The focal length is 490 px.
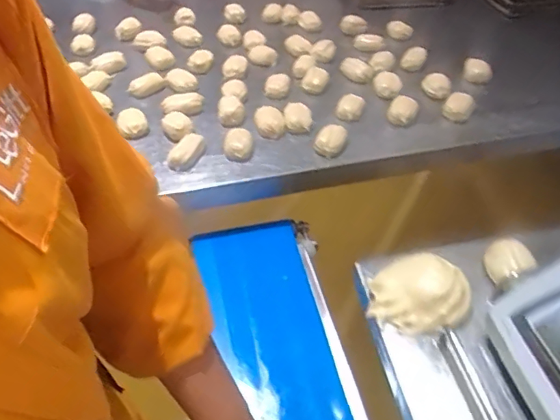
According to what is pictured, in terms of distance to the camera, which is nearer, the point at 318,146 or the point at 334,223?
the point at 318,146

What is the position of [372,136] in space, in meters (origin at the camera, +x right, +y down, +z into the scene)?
(0.160, -0.127, 0.844)

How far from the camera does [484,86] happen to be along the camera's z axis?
0.941 metres

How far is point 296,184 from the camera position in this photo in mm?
753

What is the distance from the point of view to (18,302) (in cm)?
20.8

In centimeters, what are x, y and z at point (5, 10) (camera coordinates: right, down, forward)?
(-13.1, -9.5, 24.2)

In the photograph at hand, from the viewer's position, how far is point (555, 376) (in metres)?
0.355

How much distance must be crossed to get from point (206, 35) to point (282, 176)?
0.556 metres

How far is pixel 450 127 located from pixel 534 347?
0.533 m

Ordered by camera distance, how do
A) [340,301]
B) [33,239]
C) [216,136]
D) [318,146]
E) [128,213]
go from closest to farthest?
[33,239], [128,213], [318,146], [216,136], [340,301]

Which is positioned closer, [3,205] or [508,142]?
[3,205]

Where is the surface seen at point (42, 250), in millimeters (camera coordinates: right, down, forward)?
(-107, 18, 228)

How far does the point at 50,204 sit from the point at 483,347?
0.362 metres

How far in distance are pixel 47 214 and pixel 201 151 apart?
54.9 cm

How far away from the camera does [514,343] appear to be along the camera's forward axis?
0.390 m

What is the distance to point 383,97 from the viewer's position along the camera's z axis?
886mm

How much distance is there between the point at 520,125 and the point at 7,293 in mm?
796

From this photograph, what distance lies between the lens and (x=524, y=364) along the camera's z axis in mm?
379

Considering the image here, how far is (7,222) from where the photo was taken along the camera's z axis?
0.705 ft

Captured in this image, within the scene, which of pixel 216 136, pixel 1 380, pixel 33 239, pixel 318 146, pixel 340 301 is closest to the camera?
pixel 1 380

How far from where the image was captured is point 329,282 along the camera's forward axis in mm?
934

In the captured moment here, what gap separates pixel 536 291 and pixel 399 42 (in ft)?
2.681
